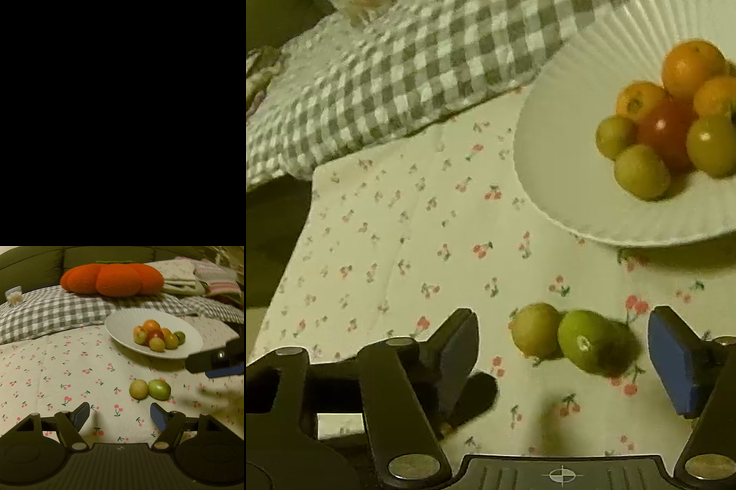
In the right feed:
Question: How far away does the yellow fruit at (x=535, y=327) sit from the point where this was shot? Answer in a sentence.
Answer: The yellow fruit at (x=535, y=327) sits about 23.9 cm away.

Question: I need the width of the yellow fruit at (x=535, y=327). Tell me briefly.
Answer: Best guess: 2.4 cm.

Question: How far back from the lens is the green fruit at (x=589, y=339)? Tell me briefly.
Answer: Estimated at 22.0 cm.

